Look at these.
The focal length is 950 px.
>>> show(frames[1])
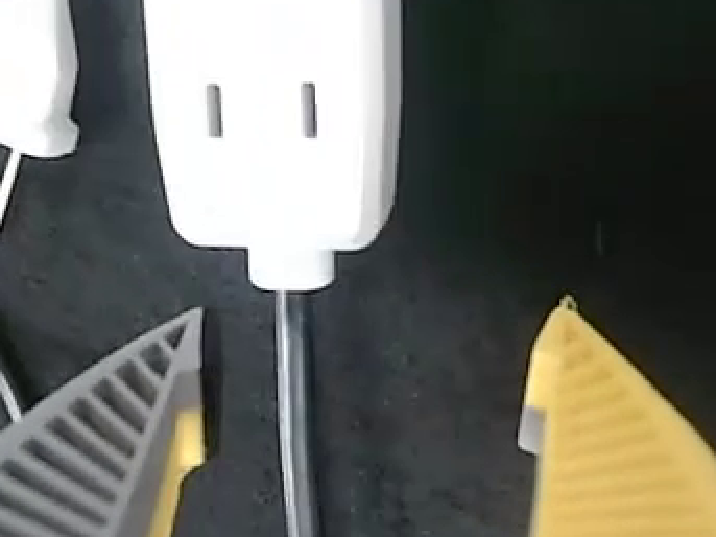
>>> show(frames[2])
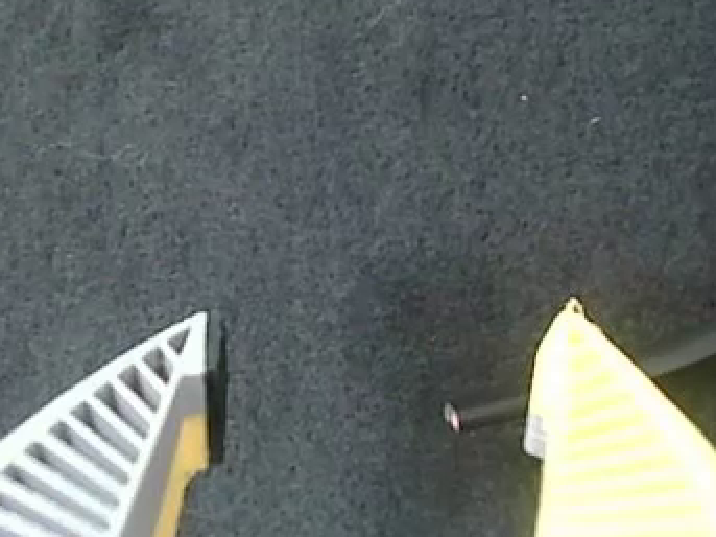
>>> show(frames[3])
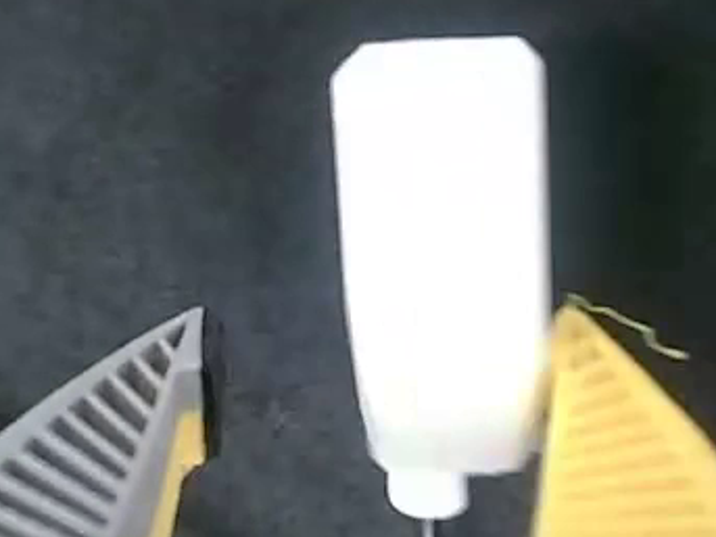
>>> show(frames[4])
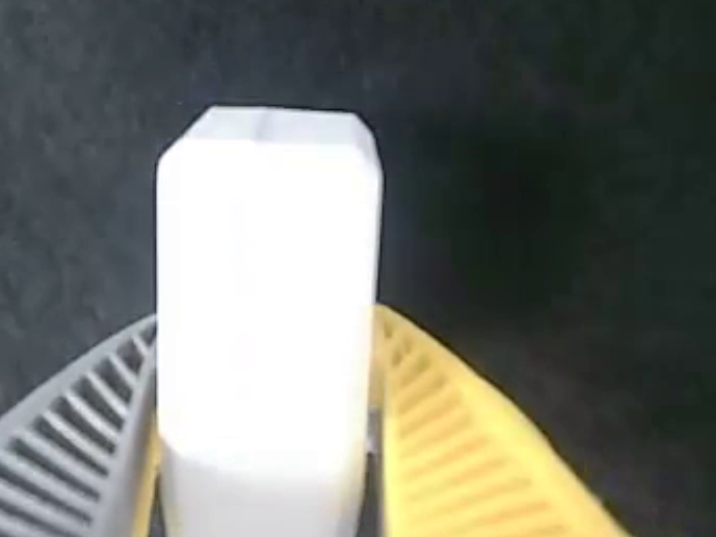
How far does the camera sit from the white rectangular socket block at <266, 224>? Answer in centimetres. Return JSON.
{"estimate_cm": 10.0}
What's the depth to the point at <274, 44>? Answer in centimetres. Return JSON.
{"estimate_cm": 12.1}
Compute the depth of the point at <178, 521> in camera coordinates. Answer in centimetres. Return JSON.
{"estimate_cm": 11.2}
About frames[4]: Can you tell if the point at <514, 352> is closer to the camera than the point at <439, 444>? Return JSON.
{"estimate": false}
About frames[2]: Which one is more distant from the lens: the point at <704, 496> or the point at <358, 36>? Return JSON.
{"estimate": "point at <358, 36>"}
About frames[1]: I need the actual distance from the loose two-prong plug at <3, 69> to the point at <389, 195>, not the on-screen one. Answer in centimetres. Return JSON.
{"estimate_cm": 6.2}
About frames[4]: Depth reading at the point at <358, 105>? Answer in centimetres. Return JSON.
{"estimate_cm": 12.3}
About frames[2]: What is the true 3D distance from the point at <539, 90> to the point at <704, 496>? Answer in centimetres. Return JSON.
{"estimate_cm": 6.9}
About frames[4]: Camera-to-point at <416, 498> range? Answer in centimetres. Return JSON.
{"estimate_cm": 9.9}
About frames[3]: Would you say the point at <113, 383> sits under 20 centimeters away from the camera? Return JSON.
{"estimate": true}
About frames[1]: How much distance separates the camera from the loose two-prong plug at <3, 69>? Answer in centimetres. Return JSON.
{"estimate_cm": 13.7}
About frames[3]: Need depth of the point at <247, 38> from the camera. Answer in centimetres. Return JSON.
{"estimate_cm": 13.7}
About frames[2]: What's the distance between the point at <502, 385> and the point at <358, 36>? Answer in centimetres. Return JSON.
{"estimate_cm": 5.9}
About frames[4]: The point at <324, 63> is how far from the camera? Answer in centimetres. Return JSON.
{"estimate_cm": 12.1}
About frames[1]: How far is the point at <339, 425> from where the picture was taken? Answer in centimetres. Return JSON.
{"estimate_cm": 15.3}
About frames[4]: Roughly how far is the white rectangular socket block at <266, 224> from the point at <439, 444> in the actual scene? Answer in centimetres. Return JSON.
{"estimate_cm": 3.0}
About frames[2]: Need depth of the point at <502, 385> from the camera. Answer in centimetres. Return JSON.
{"estimate_cm": 14.3}
